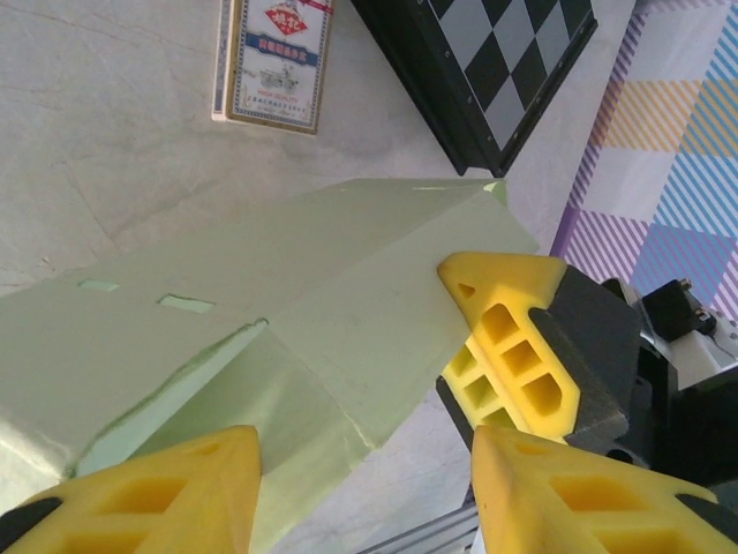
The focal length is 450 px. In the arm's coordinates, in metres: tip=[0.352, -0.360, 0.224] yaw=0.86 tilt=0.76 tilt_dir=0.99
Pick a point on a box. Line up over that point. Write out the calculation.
Box: pixel (334, 289)
Spot straight below the gripper: (348, 437)
Offset right in the picture ≈ 0.020 m, after correcting for the viewing angle (in raw pixels, the point is left of the landing spot)
Offset up in the picture ≈ 0.021 m
Picture right, in the arm's axes = (cos(yaw), sin(yaw)) = (cos(0.86), sin(0.86)) = (0.652, 0.758)
Picture up, in the arm's axes = (-sin(yaw), cos(yaw)) = (-0.758, 0.652)
Move = offset right × picture right + offset up × picture up = 0.020 × (0.652, 0.758) + 0.021 × (-0.758, 0.652) = (-0.003, 0.029) m
New position = tip + move = (0.352, -0.360) + (-0.003, 0.029) = (0.349, -0.331) m
Distance to move = √((-0.003)² + 0.029²) = 0.029 m
Lined up before moving (within 0.02 m)? 0.029 ≥ 0.02, so no
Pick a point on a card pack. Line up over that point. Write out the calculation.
Card pack: pixel (271, 57)
Spot straight below the gripper: (348, 437)
Offset right in the picture ≈ 0.098 m, after correcting for the viewing angle (in raw pixels, the point is left of the landing spot)
Offset up in the picture ≈ 0.091 m
Picture right, in the arm's axes = (cos(yaw), sin(yaw)) = (cos(0.86), sin(0.86)) = (0.652, 0.758)
Picture up, in the arm's axes = (-sin(yaw), cos(yaw)) = (-0.758, 0.652)
Move = offset right × picture right + offset up × picture up = 0.098 × (0.652, 0.758) + 0.091 × (-0.758, 0.652) = (-0.005, 0.134) m
New position = tip + move = (0.352, -0.360) + (-0.005, 0.134) = (0.347, -0.226) m
Distance to move = √((-0.005)² + 0.134²) = 0.134 m
Lined up before moving (within 0.02 m)? 0.134 ≥ 0.02, so no
